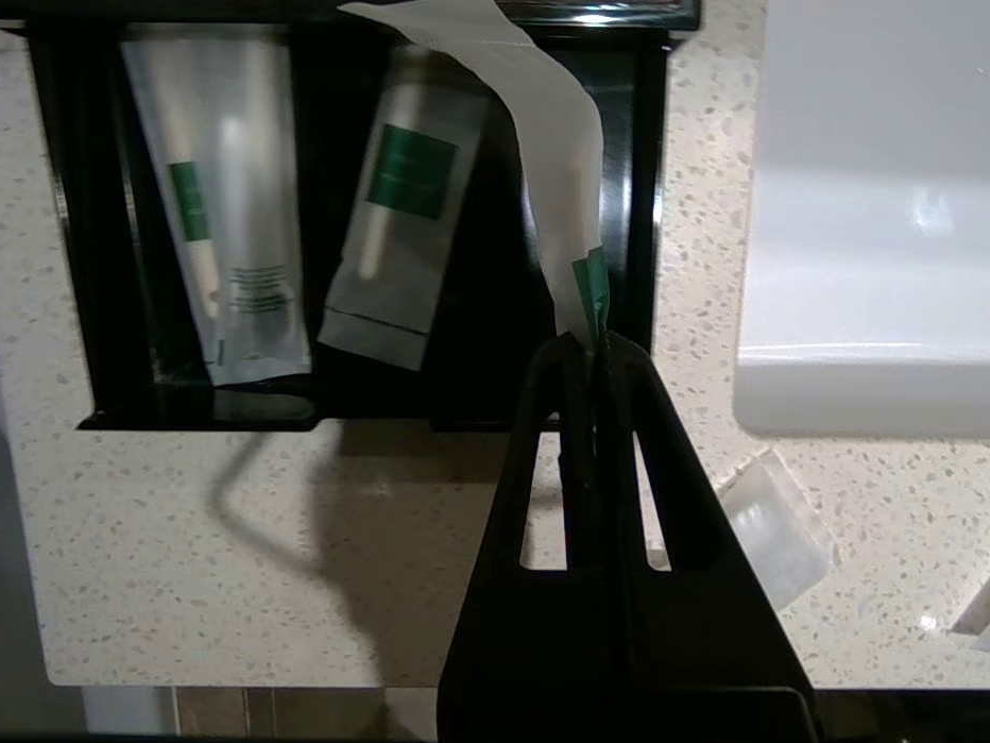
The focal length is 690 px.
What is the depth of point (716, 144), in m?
0.279
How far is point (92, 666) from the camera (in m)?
0.325
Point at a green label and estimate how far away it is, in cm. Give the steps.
Location: (415, 161)
Edges: (402, 211), (421, 134)
Apparent size = √((421 − 402)² + (211 − 134)²) = 79 px
Physical size ≈ 2.8 cm
Depth = focal length × physical size / apparent size = 690 × 2.8 / 79 = 24.5 cm
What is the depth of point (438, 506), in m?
0.309
